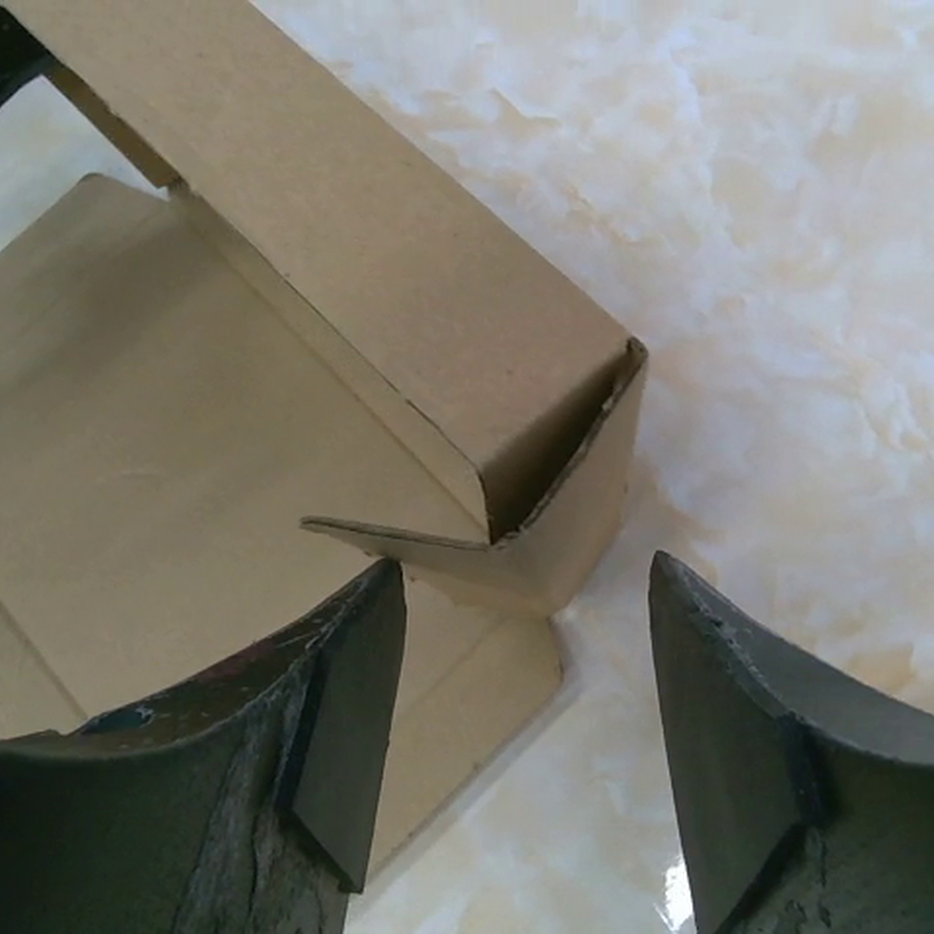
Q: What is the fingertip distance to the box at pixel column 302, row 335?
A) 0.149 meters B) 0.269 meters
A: A
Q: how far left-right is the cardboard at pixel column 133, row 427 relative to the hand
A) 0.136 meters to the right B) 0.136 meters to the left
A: B
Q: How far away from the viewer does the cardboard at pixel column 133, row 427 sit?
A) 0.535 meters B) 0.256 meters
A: B
